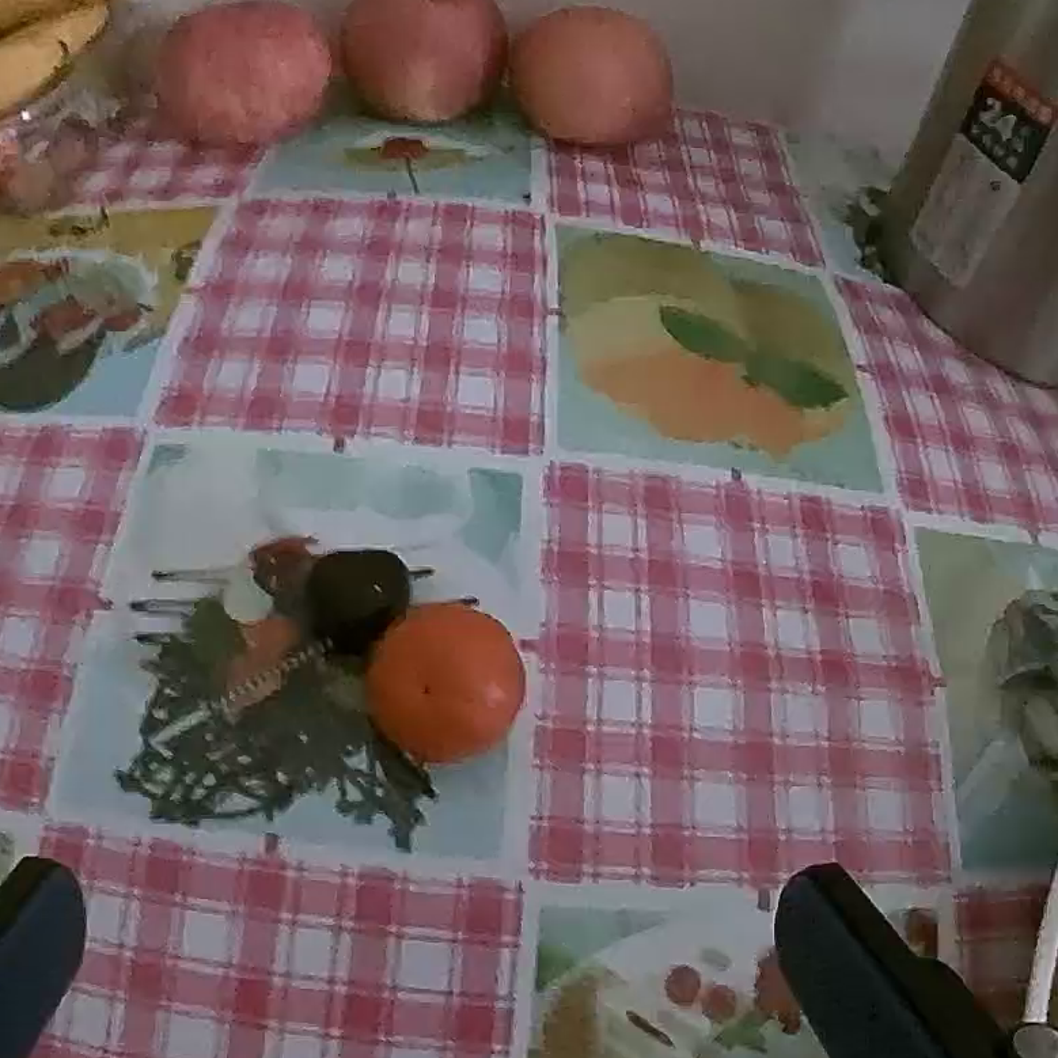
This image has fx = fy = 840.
1. From the camera, how far is the orange fruit at (443,683)?
Roughly 18.5 cm
2. the orange fruit at (443,683) how wide
Roughly 3.6 cm
